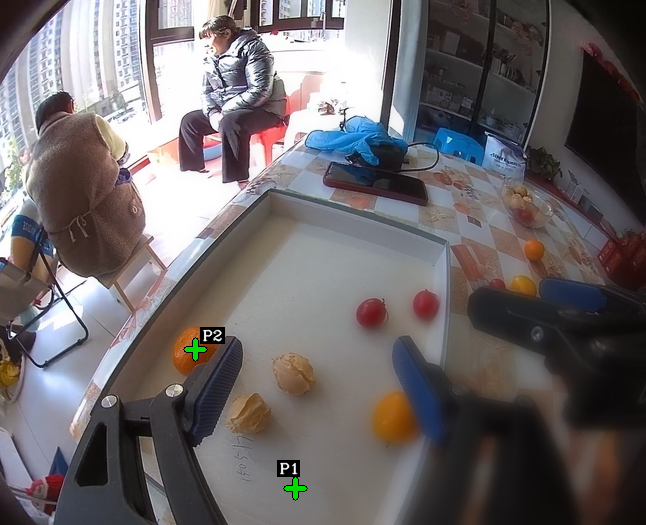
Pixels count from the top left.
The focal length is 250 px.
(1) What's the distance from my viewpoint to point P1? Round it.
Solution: 12 cm.
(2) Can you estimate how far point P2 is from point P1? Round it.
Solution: 11 cm.
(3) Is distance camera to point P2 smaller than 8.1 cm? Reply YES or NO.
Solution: NO.
